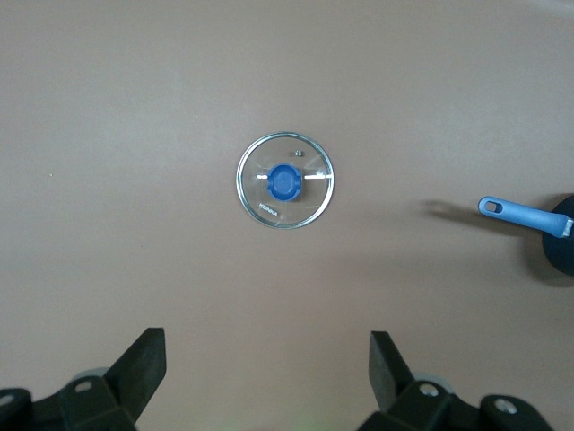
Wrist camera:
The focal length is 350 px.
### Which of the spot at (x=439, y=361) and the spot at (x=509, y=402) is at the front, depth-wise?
The spot at (x=509, y=402)

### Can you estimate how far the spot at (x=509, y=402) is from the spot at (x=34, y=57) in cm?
78.7 centimetres

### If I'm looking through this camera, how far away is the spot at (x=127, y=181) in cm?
62.8 centimetres

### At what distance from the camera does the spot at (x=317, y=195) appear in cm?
62.7 centimetres

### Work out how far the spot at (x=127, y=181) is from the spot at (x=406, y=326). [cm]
58.4 centimetres

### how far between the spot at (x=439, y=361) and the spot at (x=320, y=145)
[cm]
47.2 centimetres

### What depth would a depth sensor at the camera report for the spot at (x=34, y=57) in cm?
60.0 centimetres

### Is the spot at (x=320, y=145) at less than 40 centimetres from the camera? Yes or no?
No

